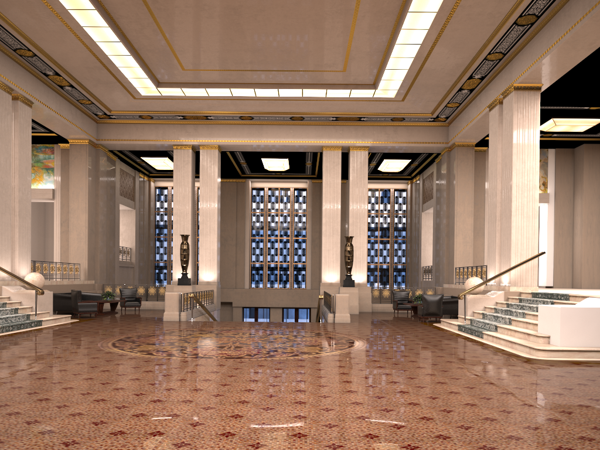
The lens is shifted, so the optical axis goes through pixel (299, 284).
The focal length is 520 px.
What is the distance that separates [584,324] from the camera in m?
8.63

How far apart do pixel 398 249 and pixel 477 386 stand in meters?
21.6

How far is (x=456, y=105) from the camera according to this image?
57.9 feet

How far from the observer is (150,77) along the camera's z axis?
1572 centimetres

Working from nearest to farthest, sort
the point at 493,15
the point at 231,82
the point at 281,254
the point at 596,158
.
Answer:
1. the point at 493,15
2. the point at 231,82
3. the point at 596,158
4. the point at 281,254

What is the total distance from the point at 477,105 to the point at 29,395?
612 inches

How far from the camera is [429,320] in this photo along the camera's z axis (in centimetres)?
1575

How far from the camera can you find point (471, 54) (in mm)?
13882

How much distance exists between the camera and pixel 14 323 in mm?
11752

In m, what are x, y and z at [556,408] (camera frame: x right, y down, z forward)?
(2.51, 1.21, 5.06)

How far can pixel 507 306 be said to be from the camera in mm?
12725

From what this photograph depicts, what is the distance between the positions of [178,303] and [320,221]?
13.3 meters

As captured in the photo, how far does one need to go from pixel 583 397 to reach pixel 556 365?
2238 mm

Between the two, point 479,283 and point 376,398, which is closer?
point 376,398

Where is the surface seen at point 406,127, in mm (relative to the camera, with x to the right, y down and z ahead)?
(4058, -5984, 19699)

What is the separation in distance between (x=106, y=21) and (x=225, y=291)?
15591 millimetres

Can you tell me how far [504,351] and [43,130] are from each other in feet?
57.3

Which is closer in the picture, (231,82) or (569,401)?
(569,401)

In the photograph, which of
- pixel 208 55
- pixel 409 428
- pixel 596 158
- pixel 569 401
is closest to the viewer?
pixel 409 428

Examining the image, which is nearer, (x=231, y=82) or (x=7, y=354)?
(x=7, y=354)

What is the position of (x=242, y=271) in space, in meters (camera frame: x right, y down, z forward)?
(-2.96, -0.66, 26.70)

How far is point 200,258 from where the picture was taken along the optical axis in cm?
1997

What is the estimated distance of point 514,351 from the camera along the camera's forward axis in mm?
9016
